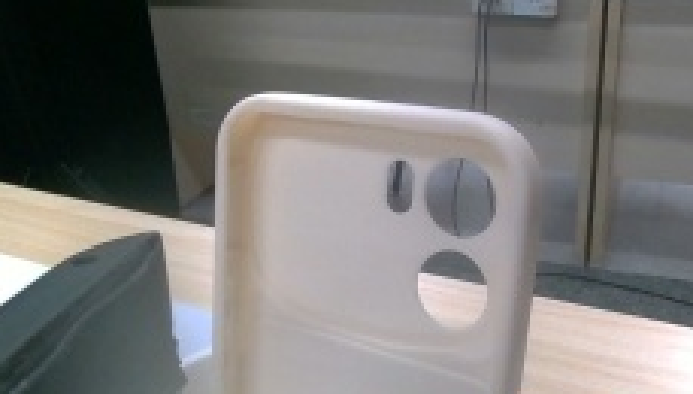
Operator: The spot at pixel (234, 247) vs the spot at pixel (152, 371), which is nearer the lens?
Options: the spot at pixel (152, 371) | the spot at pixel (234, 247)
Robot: the spot at pixel (152, 371)
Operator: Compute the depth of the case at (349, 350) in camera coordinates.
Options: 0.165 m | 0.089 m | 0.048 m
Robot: 0.165 m
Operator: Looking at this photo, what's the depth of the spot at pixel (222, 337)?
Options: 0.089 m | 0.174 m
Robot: 0.174 m
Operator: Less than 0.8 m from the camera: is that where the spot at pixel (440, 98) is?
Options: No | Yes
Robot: No
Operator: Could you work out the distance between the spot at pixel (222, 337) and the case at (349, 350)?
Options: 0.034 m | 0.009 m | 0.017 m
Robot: 0.034 m
